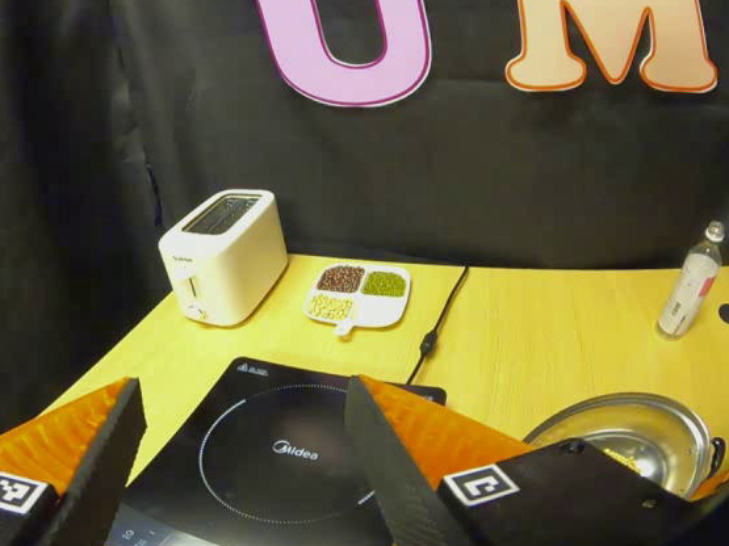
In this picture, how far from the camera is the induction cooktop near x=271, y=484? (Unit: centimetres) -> 35.1 centimetres
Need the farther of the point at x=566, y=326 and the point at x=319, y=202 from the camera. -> The point at x=319, y=202
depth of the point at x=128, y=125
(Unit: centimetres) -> 68.4 centimetres
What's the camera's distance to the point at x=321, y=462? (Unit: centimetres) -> 37.5 centimetres
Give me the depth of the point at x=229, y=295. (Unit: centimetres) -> 58.5 centimetres
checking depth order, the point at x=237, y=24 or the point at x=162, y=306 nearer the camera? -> The point at x=237, y=24
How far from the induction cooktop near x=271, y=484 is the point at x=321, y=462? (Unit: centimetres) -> 5.3 centimetres
